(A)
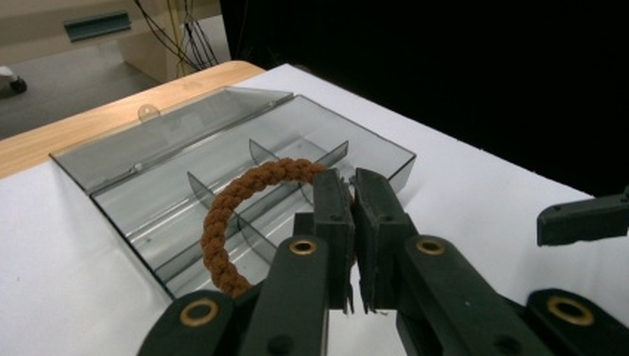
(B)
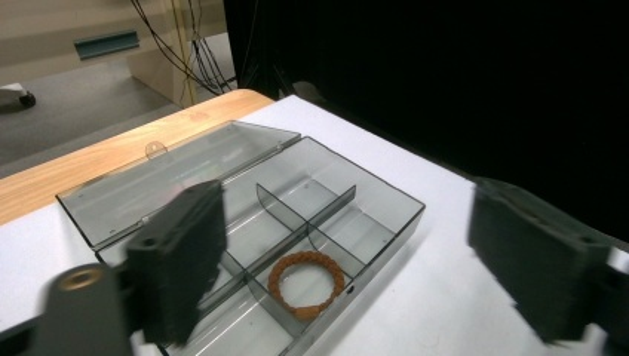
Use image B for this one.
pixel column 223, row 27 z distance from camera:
138.0 centimeters
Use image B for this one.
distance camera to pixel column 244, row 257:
23.9 centimeters
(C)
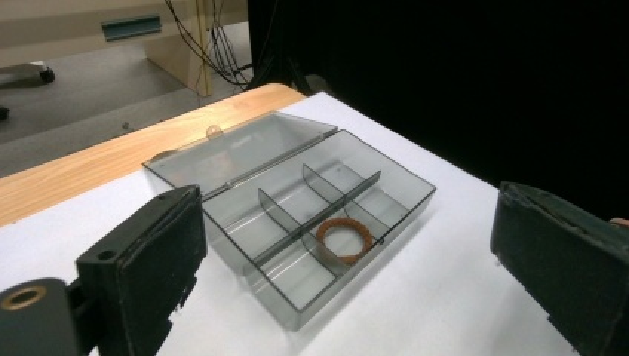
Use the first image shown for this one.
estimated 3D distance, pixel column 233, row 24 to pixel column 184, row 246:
118.0 centimeters
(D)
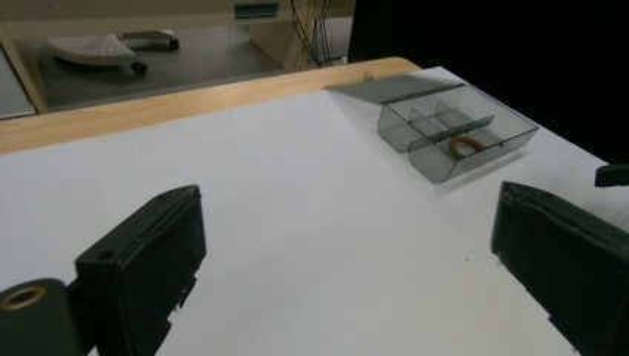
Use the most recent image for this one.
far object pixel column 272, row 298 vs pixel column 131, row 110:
pixel column 131, row 110
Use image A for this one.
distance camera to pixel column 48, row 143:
31.5 centimeters
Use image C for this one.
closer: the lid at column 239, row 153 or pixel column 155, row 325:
pixel column 155, row 325
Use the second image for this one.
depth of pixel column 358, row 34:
90.1 centimeters
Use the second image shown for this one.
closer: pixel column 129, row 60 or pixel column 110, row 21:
pixel column 110, row 21
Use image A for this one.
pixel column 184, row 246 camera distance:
21.5 centimeters
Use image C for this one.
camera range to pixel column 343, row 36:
108.0 centimeters
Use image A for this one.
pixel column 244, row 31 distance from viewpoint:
119.9 centimeters
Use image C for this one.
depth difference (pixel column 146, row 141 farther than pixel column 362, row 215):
10.0 centimeters
